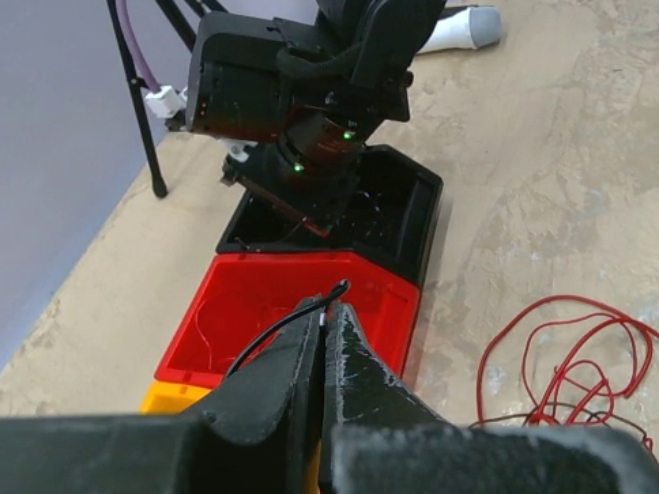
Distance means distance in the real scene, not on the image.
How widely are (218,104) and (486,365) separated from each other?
0.876ft

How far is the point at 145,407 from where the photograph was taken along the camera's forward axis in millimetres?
409

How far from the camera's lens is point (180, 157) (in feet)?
2.546

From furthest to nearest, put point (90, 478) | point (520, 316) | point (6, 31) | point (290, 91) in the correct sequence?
point (6, 31) > point (520, 316) > point (290, 91) > point (90, 478)

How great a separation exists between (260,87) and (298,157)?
2.67 inches

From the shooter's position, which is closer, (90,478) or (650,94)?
(90,478)

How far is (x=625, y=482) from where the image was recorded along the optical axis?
0.031 meters

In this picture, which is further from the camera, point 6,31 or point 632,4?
point 6,31

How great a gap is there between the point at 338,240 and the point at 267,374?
0.342m

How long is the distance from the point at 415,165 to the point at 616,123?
0.199m

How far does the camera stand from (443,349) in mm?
421

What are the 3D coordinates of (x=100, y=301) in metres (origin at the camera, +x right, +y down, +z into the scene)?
(-0.271, 0.064, 0.642)

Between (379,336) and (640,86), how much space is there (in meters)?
0.365

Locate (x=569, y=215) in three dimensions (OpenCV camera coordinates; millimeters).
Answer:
(207, -27, 445)

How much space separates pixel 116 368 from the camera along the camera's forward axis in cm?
56.3

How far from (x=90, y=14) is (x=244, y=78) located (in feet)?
1.958

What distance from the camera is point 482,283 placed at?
0.442 meters

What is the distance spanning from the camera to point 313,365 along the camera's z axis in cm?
9.7

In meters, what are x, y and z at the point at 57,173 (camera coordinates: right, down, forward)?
(-0.366, -0.100, 0.727)

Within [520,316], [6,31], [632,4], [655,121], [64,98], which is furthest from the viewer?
[64,98]

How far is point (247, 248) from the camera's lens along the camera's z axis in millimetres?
470

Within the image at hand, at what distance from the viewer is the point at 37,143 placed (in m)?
0.704
